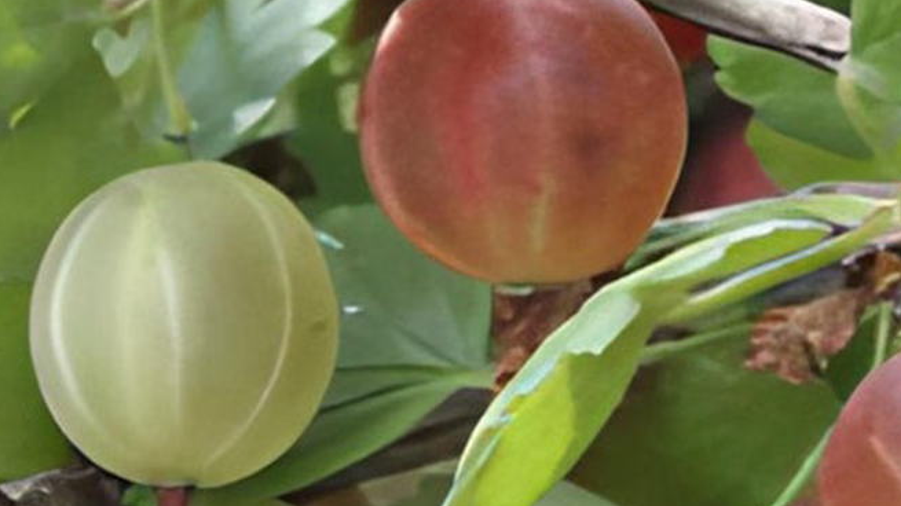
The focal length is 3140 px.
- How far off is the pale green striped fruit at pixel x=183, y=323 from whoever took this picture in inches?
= 7.1
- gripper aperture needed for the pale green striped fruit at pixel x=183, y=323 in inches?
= 0.7
